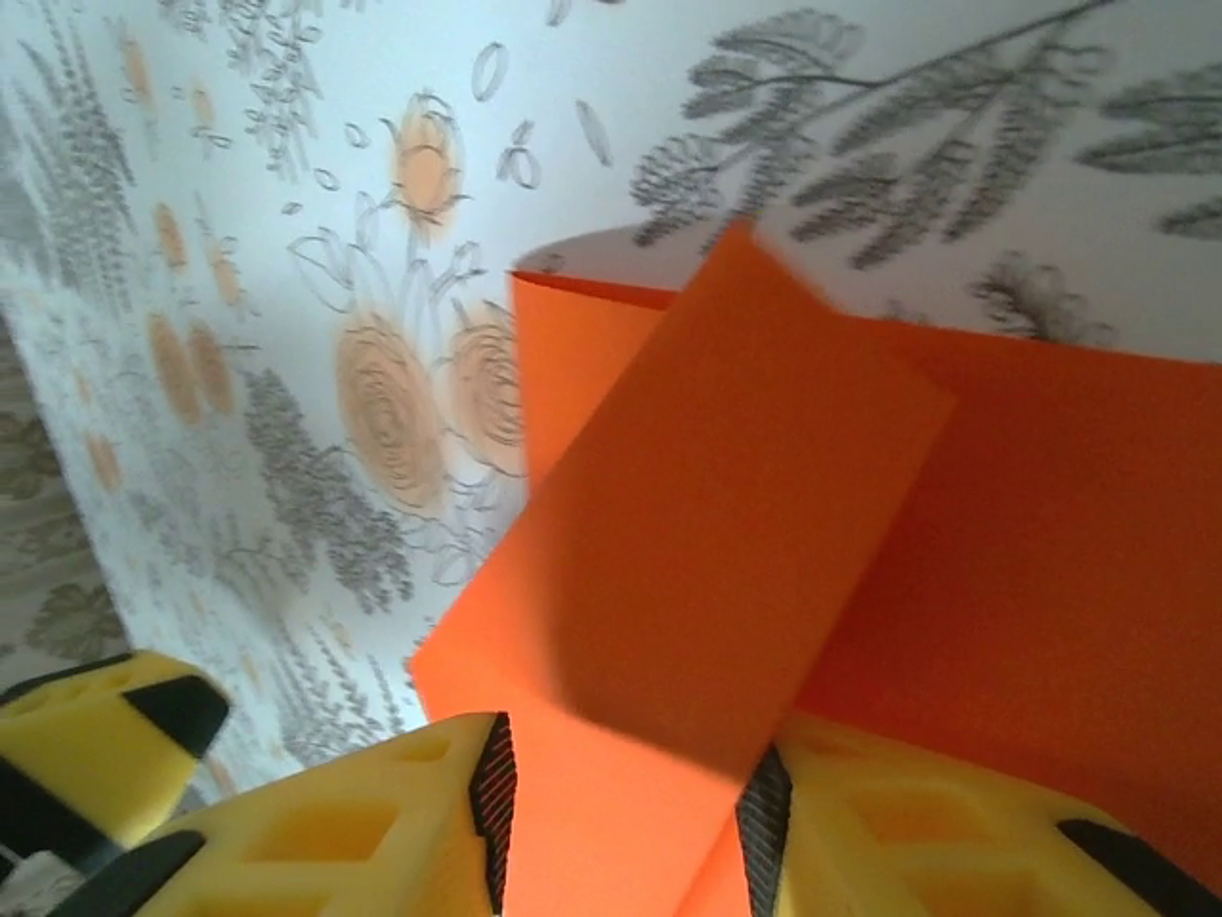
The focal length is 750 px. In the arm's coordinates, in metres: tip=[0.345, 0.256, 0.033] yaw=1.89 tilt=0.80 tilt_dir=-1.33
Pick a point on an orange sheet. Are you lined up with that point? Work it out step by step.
Orange sheet: at (646, 621)
Where the gripper would land, going straight down: (626, 742)
Offset right in the picture ≈ 0.003 m
Offset up in the picture ≈ 0.019 m
Picture right, in the arm's axes = (cos(yaw), sin(yaw)) = (cos(1.89), sin(1.89)) = (-0.314, 0.949)
Picture up, in the arm's axes = (-sin(yaw), cos(yaw)) = (-0.949, -0.314)
Move = offset right · picture right + offset up · picture up = 0.003 · (-0.314, 0.949) + 0.019 · (-0.949, -0.314) = (-0.019, -0.003) m
Target = tip + move = (0.345, 0.256) + (-0.019, -0.003) = (0.326, 0.253) m
Length of the move = √((-0.019)² + (-0.003)²) = 0.019 m
Lined up (within 0.02 m)? 0.019 < 0.02, so yes
